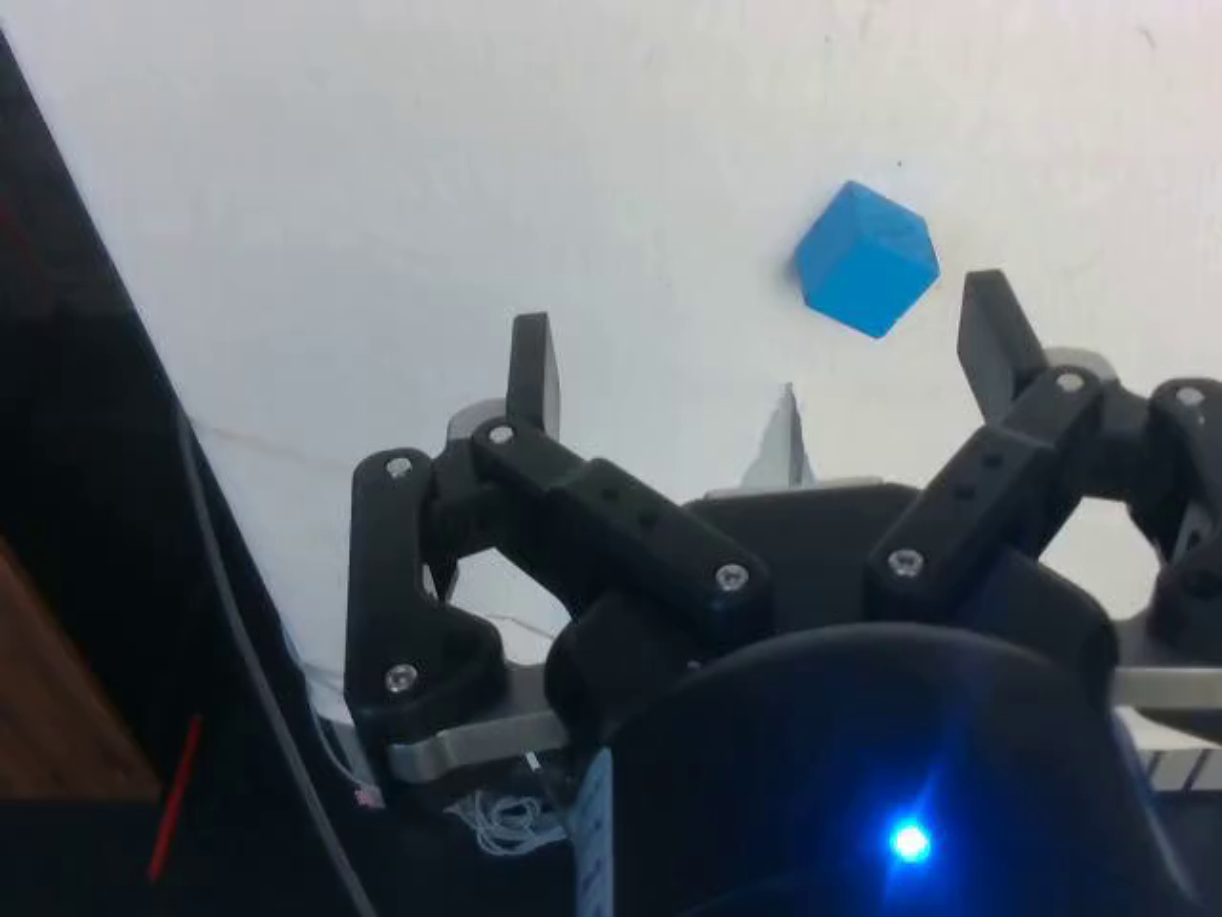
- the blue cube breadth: 0.069 m
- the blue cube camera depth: 0.571 m
